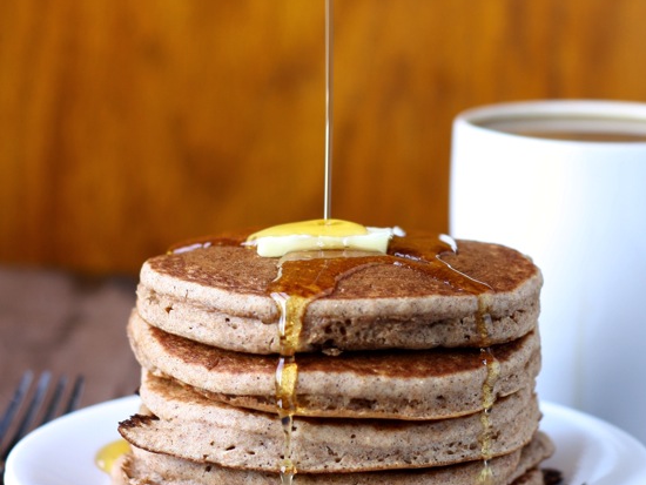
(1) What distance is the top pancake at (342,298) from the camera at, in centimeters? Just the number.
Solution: 47
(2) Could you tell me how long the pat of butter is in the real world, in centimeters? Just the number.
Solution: 4
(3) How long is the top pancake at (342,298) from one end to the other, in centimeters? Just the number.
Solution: 10
